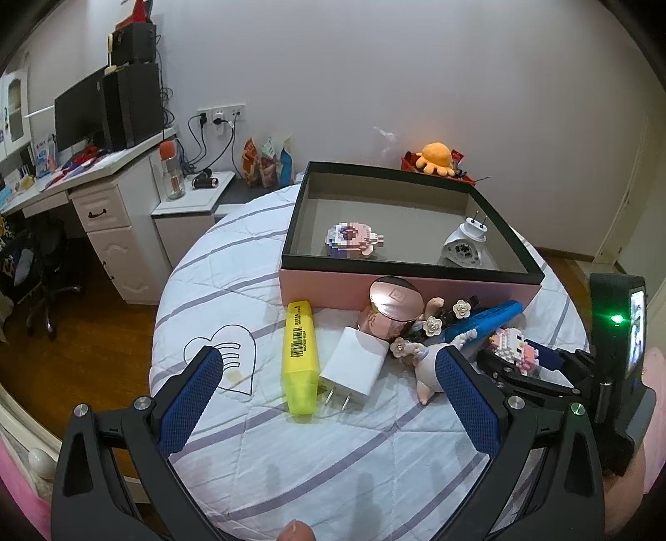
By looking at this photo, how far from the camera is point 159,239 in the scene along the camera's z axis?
3.236 feet

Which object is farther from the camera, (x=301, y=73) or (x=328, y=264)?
(x=301, y=73)

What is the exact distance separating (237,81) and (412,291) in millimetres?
1222

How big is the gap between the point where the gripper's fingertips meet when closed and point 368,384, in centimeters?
6.5

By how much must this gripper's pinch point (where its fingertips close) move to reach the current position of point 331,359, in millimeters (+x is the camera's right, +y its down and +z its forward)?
(3, 29, 53)

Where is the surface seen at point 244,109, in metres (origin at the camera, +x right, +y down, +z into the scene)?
(-0.384, -0.769, 0.979)

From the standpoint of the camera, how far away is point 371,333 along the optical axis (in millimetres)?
200

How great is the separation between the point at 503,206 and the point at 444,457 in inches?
67.77

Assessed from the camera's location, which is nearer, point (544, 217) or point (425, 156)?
point (425, 156)

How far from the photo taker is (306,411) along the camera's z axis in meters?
0.159

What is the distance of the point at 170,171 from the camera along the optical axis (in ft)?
2.894

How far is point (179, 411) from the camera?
66 mm

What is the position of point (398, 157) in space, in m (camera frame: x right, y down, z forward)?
(0.362, -0.586, 1.170)

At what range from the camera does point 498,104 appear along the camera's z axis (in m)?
0.907

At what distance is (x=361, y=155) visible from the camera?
116.1cm

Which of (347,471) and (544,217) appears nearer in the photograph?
(347,471)

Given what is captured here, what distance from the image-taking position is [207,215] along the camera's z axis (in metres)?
0.933

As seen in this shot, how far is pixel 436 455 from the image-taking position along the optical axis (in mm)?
140

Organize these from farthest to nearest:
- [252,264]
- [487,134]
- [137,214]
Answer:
[487,134], [137,214], [252,264]

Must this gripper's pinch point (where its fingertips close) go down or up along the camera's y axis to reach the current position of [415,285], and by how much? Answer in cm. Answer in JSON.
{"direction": "up", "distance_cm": 2.4}

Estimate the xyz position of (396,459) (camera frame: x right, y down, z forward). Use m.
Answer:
(0.048, 0.130, 0.140)

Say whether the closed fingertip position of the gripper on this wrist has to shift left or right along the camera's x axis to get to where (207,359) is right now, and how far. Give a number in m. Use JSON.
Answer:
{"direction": "left", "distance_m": 0.049}

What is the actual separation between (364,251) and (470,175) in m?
1.338

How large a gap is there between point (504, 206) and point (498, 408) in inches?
69.99

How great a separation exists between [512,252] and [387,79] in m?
1.063

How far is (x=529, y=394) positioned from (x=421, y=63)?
130.3 centimetres

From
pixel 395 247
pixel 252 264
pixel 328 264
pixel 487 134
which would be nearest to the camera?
pixel 328 264
